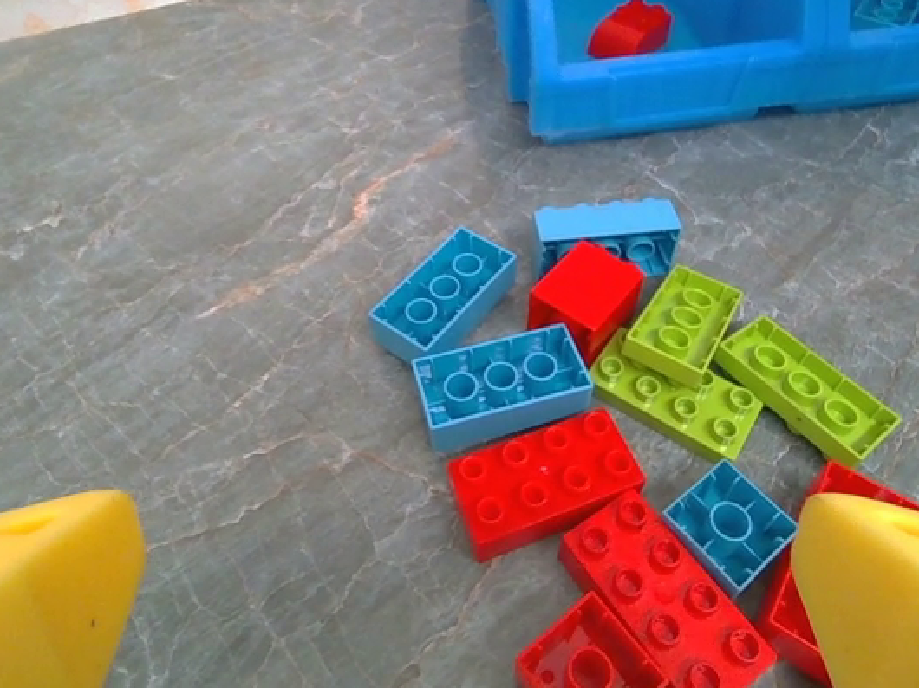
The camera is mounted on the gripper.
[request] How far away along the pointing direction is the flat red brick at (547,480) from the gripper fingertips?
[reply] 11.4 centimeters.
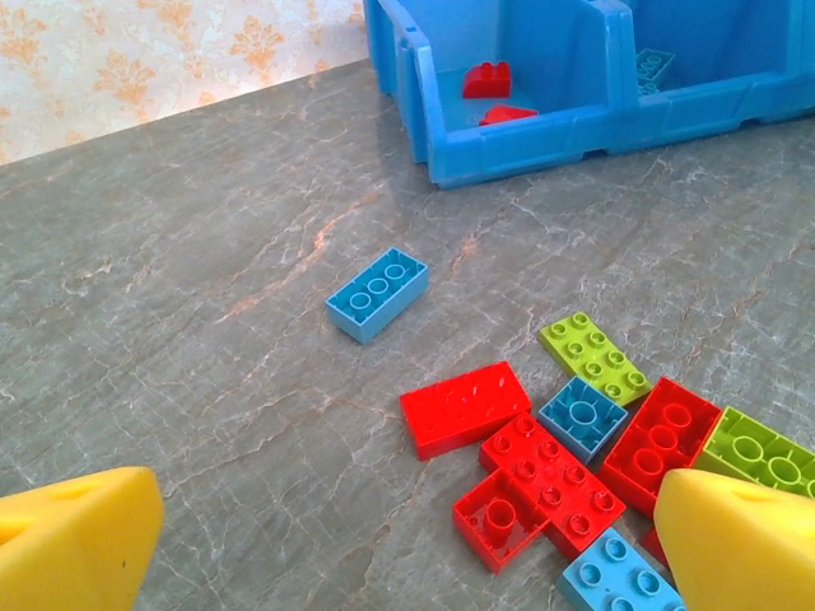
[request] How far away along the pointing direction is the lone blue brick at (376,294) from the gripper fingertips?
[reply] 21.5 centimeters.
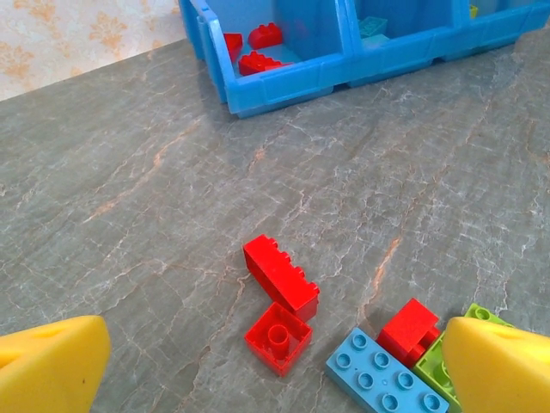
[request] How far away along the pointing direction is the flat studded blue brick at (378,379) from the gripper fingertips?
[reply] 6.4 centimeters.
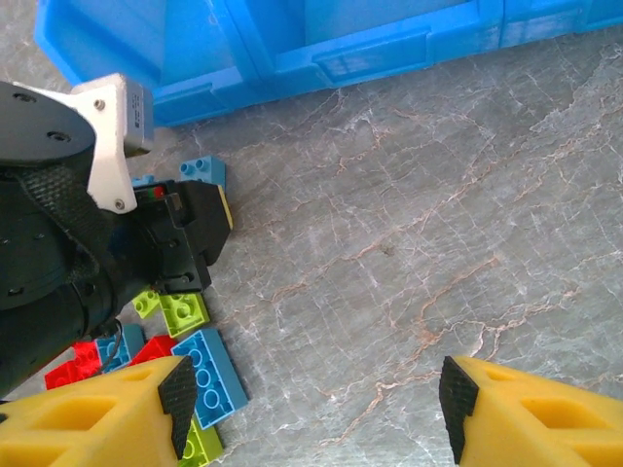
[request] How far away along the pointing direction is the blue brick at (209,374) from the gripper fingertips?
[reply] 13.4 centimeters.
